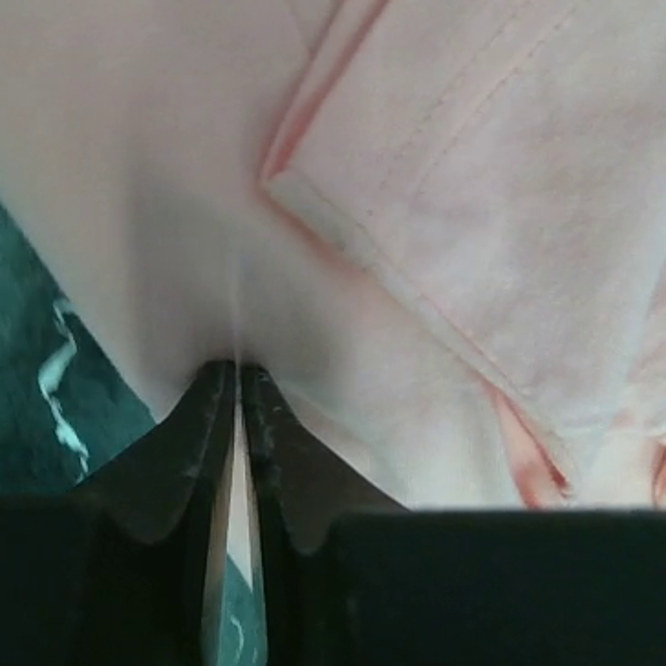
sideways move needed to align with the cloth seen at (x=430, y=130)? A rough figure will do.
Right 3 cm.
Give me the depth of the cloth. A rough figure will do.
~12 cm.
